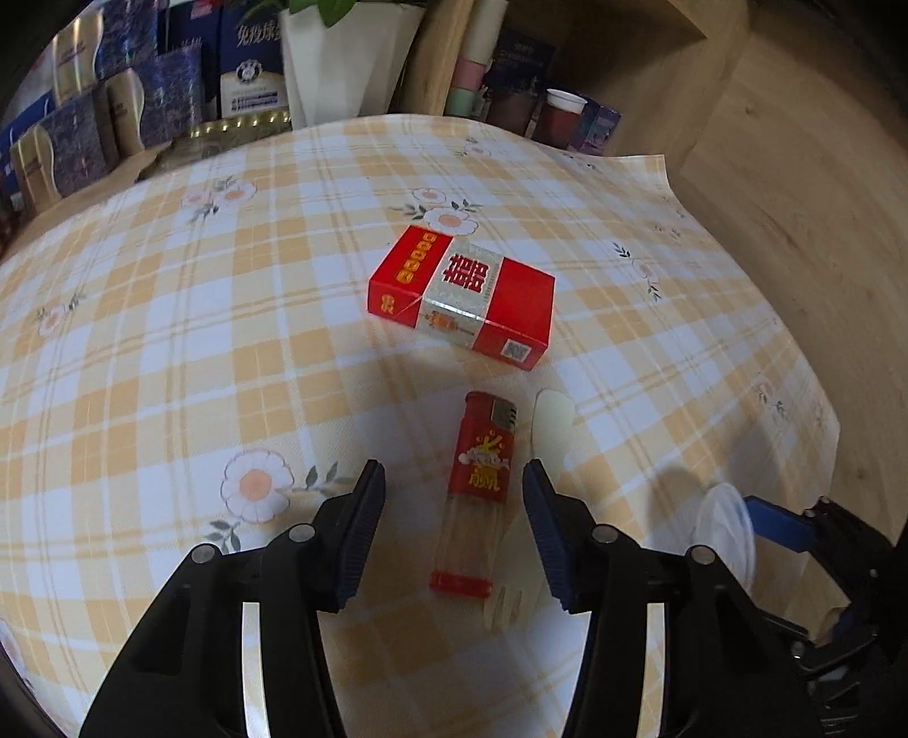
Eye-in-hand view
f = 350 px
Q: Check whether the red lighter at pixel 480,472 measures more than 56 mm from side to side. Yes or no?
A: no
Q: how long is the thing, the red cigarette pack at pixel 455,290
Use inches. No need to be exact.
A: about 3 in
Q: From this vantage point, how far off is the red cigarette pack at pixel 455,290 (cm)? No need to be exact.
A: about 16 cm
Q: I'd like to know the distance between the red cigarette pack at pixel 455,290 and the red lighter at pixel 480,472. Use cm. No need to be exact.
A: about 8 cm
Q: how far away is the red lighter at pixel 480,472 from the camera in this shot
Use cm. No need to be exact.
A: about 13 cm
